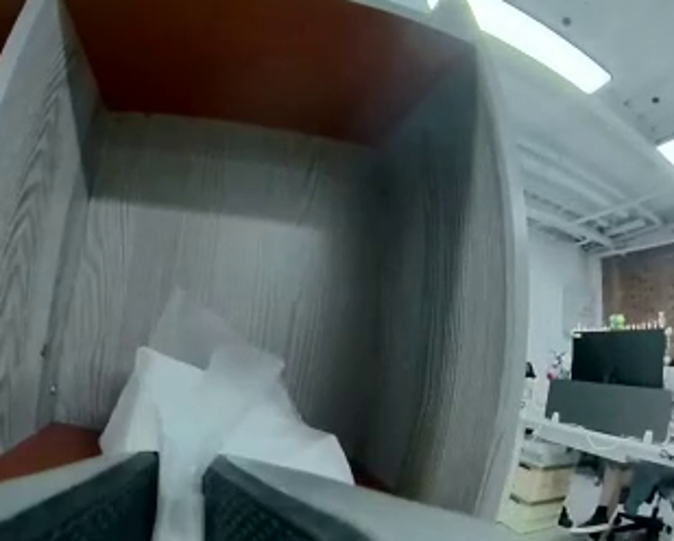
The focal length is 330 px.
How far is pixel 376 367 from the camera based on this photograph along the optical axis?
0.868ft

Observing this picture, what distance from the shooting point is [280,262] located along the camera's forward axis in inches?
10.06

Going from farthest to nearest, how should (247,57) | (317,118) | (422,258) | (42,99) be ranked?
1. (317,118)
2. (422,258)
3. (247,57)
4. (42,99)

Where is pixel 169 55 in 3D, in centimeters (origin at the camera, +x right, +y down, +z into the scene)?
(-9.5, -14.6, 17.8)

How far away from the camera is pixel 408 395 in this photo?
22.2cm

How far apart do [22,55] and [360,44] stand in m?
0.186

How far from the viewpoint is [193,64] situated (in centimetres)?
19.0

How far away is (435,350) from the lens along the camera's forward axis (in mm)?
210

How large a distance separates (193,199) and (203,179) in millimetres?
19

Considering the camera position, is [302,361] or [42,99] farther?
[302,361]

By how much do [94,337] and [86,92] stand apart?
183 millimetres

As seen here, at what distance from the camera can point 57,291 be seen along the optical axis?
164 millimetres

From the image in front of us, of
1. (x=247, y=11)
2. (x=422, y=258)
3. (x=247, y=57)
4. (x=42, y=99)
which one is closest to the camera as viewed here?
(x=42, y=99)

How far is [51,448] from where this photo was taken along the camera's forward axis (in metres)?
0.128

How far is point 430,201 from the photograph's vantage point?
23.5 centimetres

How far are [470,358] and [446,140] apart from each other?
13.3 centimetres

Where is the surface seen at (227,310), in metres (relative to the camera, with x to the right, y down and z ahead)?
(-0.078, 0.030, 0.234)

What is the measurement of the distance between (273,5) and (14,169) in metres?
0.163

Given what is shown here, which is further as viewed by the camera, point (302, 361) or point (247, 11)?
point (302, 361)

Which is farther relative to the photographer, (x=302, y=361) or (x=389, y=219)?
(x=389, y=219)

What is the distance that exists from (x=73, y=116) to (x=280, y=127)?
165 mm

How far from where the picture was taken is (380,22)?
17.6 centimetres

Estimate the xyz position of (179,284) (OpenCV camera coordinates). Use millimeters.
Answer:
(-112, 10, 222)
